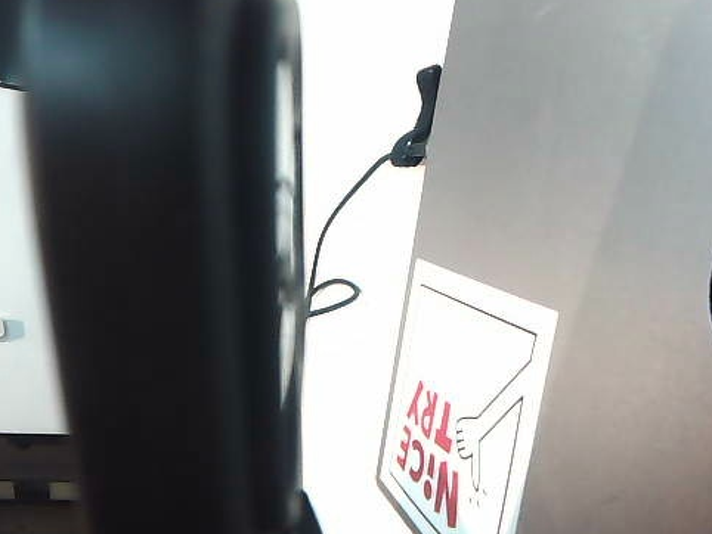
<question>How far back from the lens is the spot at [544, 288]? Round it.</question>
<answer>About 0.19 m.</answer>
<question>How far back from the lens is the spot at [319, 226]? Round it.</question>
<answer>About 0.48 m.</answer>
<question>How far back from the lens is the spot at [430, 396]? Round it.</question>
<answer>About 0.24 m.</answer>
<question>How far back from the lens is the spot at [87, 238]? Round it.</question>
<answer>About 0.05 m.</answer>
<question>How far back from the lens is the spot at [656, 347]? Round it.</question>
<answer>About 0.15 m.</answer>
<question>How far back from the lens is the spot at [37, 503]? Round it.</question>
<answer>About 4.66 m.</answer>
